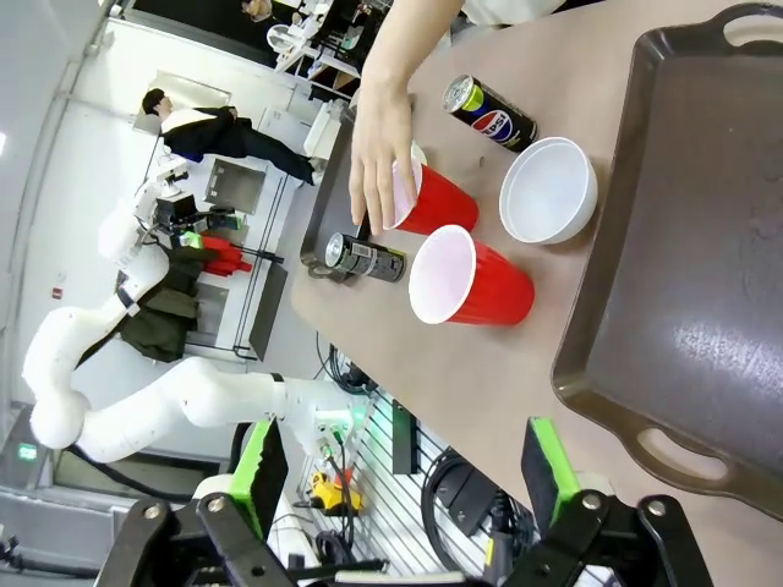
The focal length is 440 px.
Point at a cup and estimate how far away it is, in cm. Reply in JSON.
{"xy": [444, 269], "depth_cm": 46.0}
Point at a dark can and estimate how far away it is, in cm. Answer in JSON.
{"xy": [349, 256], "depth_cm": 64.7}
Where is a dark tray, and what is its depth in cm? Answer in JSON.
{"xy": [673, 343], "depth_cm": 31.5}
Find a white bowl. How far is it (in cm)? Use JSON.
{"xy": [551, 186], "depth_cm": 45.8}
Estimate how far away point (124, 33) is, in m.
3.04
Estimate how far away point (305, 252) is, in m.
1.05
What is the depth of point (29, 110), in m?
2.49
